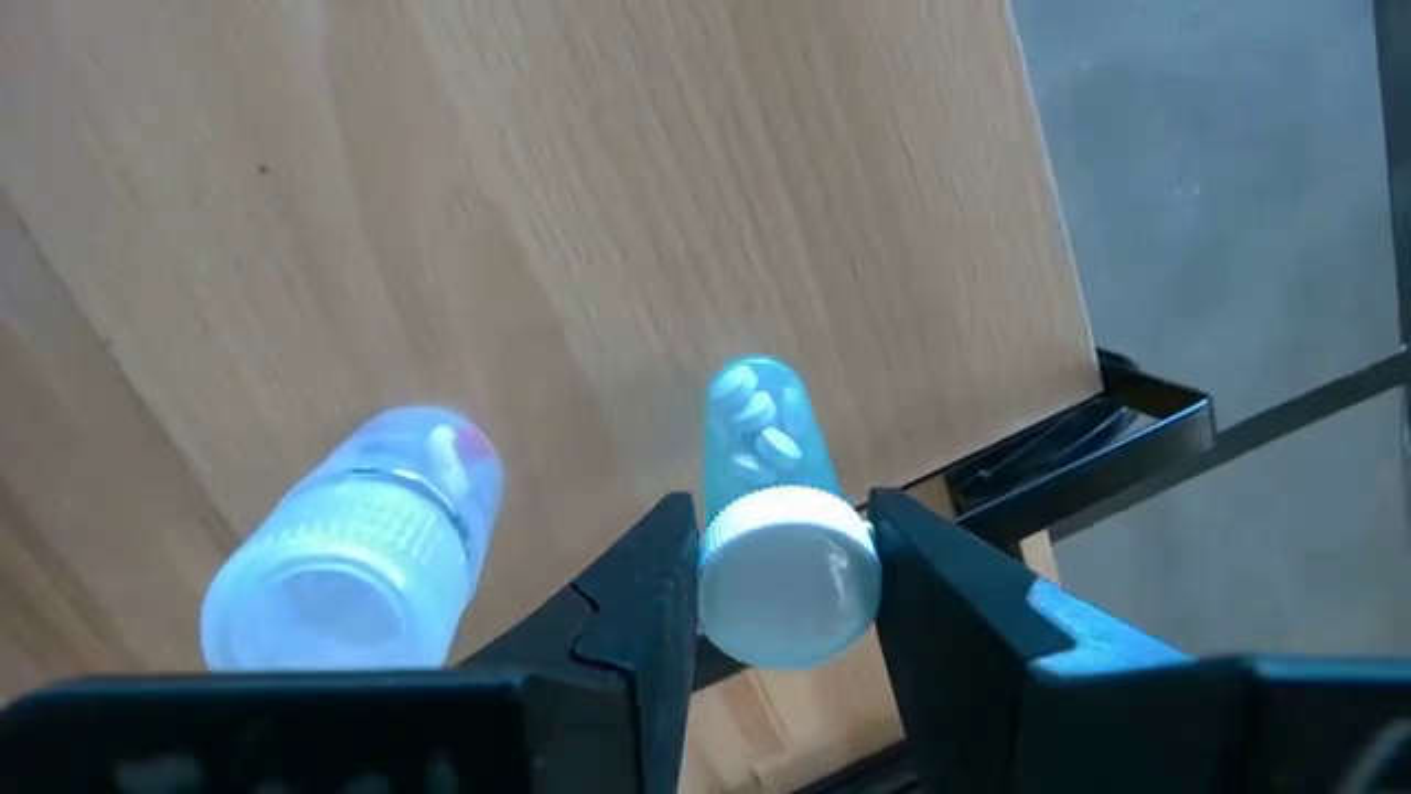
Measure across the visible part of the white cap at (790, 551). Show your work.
Real size ≈ 2.5 cm
Opposite edges: (790, 486), (790, 667)
Size in pixels = 667 - 486 = 181 px
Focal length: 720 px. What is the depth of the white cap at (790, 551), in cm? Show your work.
Depth = focal length * real size / size in pixels = 720 * 2.5 / 181 = 9.9 cm
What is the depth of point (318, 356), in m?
0.144
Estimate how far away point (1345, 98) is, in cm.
128.4
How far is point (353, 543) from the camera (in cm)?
9.5
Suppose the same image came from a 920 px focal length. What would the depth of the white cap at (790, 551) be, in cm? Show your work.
Depth = focal length * real size / size in pixels = 920 * 2.5 / 181 = 12.7 cm
